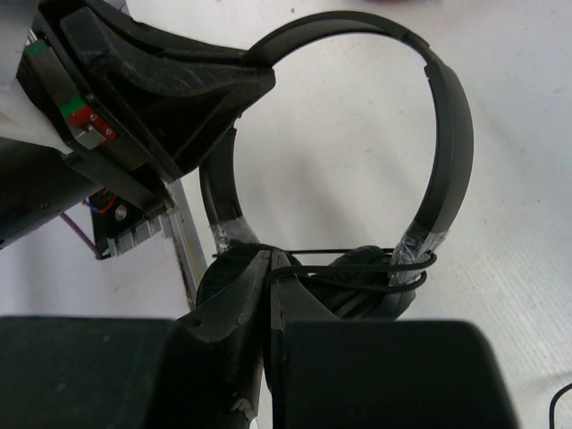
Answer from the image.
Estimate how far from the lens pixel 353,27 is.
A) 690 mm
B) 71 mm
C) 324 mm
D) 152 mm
D) 152 mm
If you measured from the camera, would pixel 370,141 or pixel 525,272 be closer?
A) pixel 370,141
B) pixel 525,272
B) pixel 525,272
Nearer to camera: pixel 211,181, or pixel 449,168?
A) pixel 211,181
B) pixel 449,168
B) pixel 449,168
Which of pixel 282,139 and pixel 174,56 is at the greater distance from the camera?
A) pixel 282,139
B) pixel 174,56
A) pixel 282,139
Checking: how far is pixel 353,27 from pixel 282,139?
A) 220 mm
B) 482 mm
A) 220 mm
